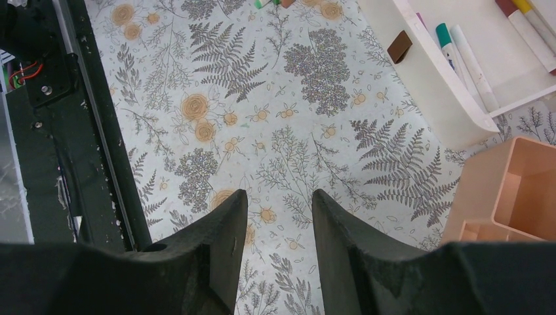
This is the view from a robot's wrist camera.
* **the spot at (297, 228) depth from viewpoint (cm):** 34.5
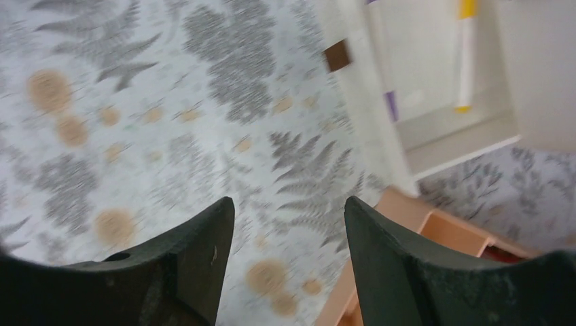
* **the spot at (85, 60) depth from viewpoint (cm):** 27.8
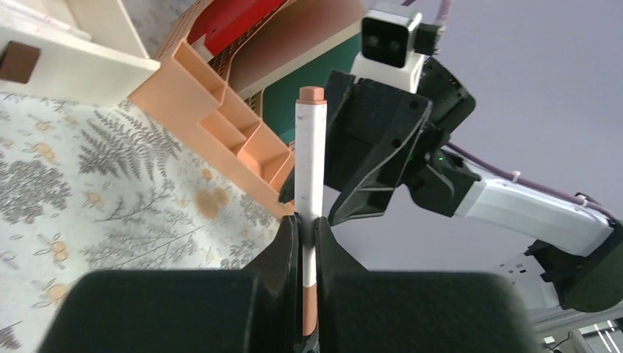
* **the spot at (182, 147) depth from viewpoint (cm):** 45.6
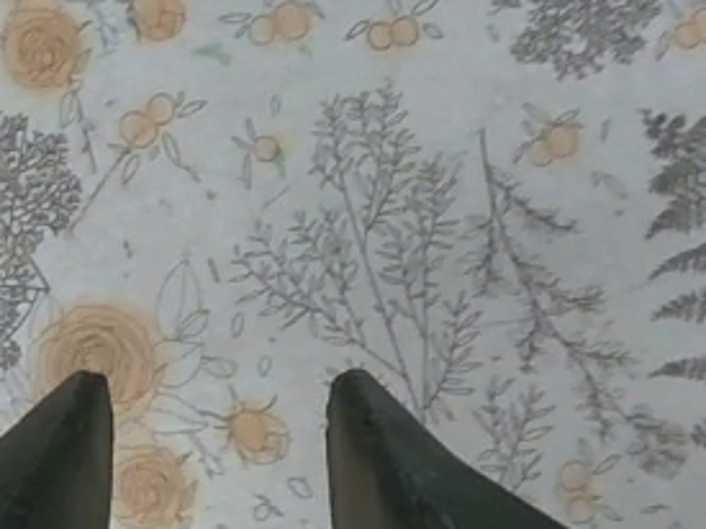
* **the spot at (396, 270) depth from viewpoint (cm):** 35.7
